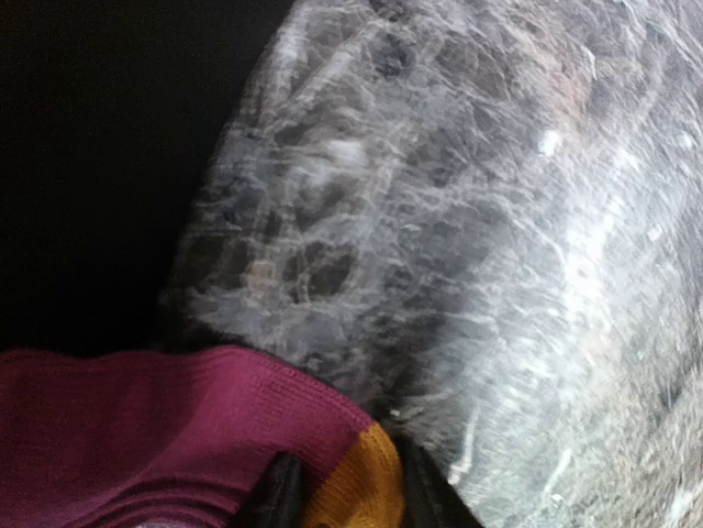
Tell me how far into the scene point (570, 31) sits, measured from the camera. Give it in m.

Around 0.077 m

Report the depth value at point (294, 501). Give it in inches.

Around 3.0 in

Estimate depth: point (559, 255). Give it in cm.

Around 8.4 cm

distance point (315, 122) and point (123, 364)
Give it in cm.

Around 8.6 cm

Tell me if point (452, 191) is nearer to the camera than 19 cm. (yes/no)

Yes

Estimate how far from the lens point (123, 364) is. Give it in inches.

Around 3.7 in

